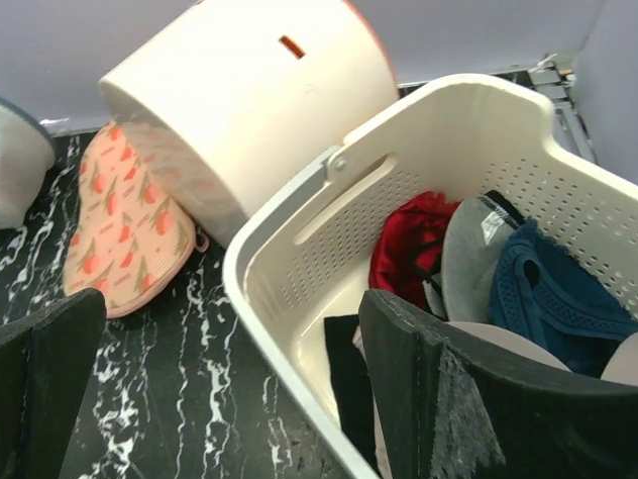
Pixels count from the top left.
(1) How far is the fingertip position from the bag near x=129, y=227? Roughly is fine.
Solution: 16 inches
